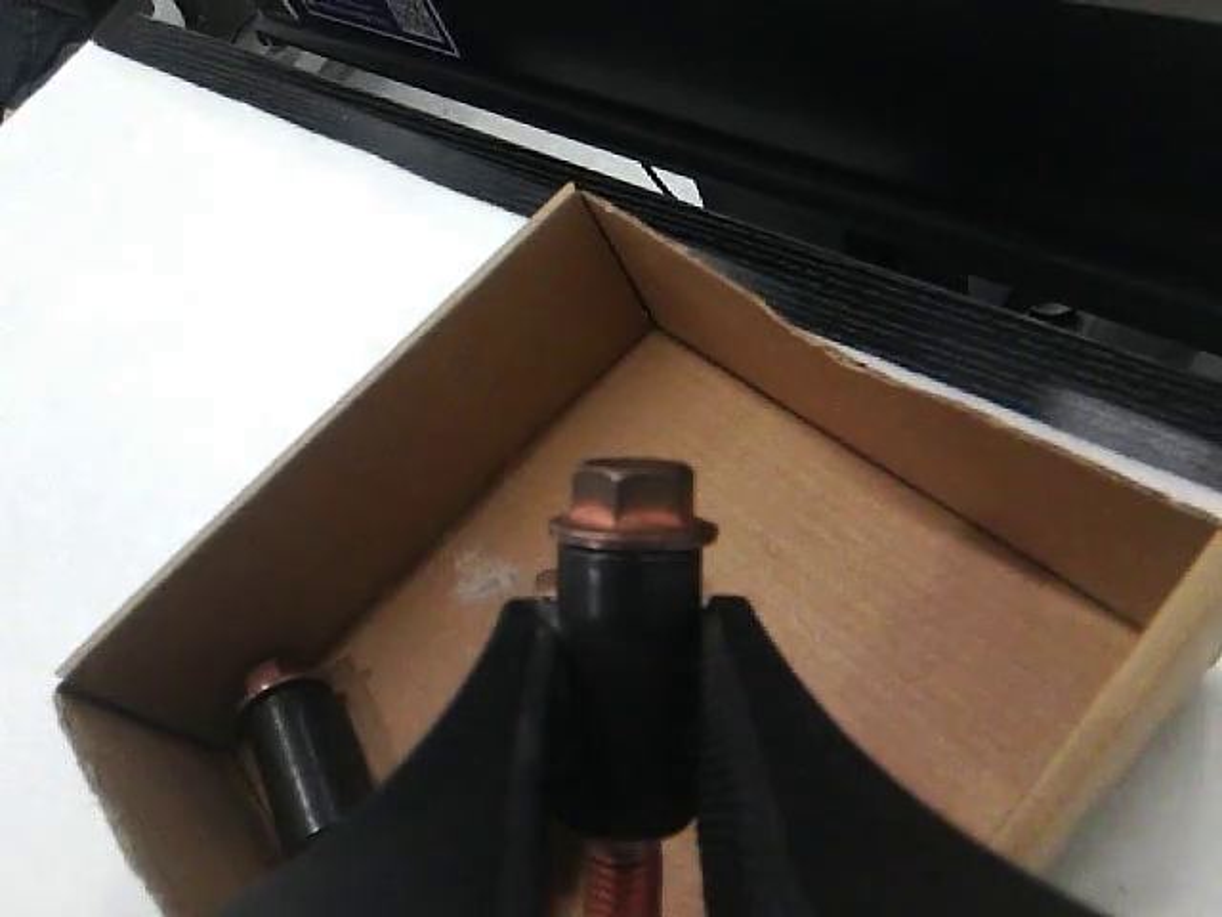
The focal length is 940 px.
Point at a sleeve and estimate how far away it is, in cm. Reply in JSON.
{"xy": [627, 747], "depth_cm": 10.8}
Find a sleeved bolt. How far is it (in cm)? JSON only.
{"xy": [631, 572], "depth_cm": 10.8}
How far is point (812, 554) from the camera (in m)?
0.197
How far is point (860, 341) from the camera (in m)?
0.224
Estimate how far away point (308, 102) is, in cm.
37.0
